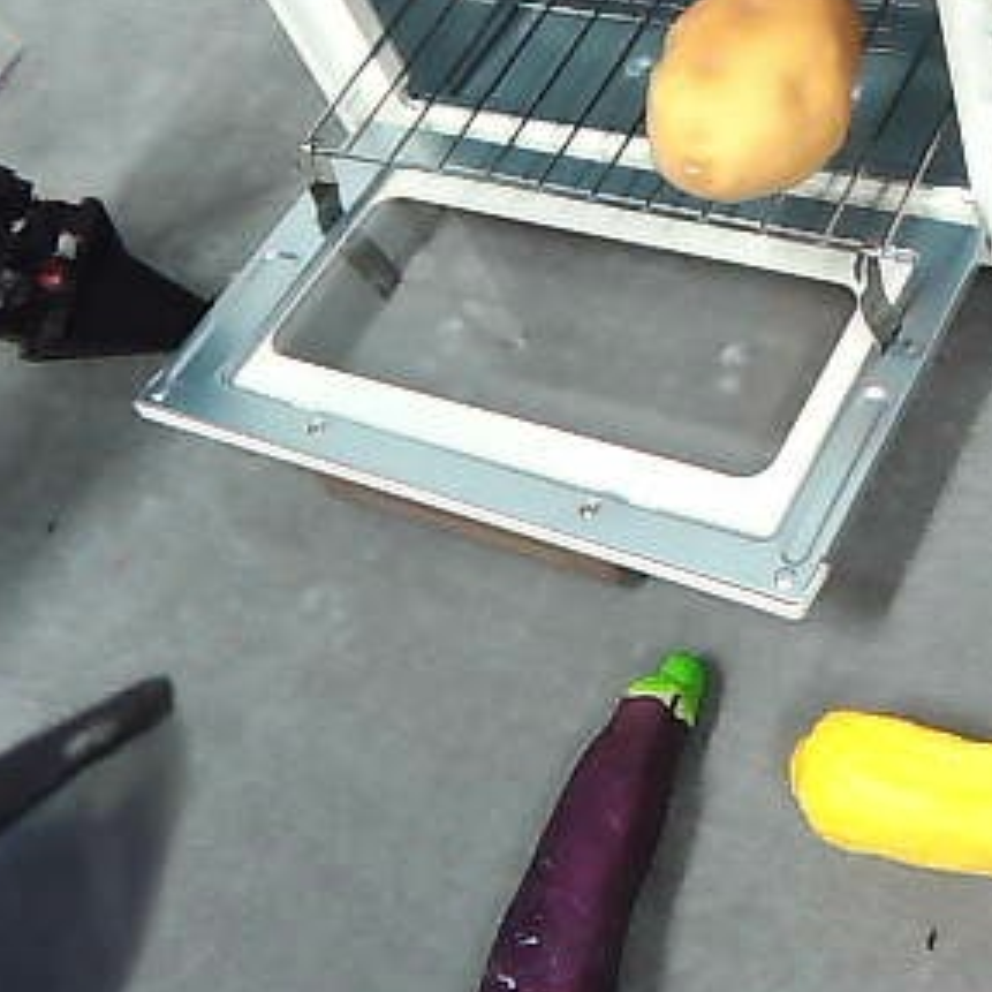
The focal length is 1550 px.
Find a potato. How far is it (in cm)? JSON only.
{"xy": [751, 84], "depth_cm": 48.3}
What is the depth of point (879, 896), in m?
0.452
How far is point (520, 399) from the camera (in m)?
0.607
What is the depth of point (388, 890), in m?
0.491
